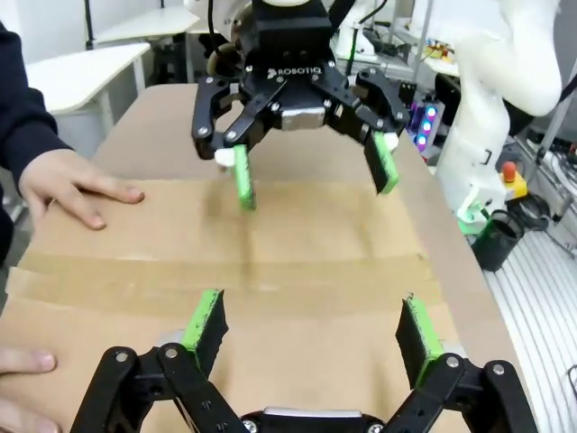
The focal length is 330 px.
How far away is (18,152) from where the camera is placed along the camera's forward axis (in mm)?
261

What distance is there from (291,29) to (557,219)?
89.4cm

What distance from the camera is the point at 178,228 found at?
0.844ft

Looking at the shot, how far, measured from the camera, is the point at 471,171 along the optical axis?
0.589m

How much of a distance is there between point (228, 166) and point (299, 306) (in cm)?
10.4

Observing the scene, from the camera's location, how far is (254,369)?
0.183m

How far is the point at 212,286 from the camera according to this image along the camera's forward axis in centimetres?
22.2

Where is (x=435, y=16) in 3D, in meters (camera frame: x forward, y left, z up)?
(1.352, -0.766, 1.070)

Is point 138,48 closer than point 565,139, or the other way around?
point 565,139

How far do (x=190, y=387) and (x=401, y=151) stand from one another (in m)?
0.574

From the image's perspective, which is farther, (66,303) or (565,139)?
(565,139)

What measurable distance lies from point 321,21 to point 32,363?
0.990 feet

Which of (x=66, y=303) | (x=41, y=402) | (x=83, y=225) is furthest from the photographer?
(x=83, y=225)

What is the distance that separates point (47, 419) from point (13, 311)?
0.314 feet

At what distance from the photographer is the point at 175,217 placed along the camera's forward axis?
266mm

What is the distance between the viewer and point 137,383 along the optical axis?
0.291ft

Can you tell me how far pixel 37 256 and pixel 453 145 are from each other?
0.702 meters

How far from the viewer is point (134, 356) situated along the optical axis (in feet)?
0.302

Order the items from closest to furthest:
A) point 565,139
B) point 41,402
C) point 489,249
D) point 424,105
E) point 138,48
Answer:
point 41,402, point 489,249, point 565,139, point 138,48, point 424,105

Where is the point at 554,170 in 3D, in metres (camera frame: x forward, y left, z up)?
(0.691, -0.743, 0.144)

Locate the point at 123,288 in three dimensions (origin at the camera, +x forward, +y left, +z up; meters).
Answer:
(0.212, 0.119, -0.048)

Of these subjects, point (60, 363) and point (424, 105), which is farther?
point (424, 105)

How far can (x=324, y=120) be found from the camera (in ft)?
0.745
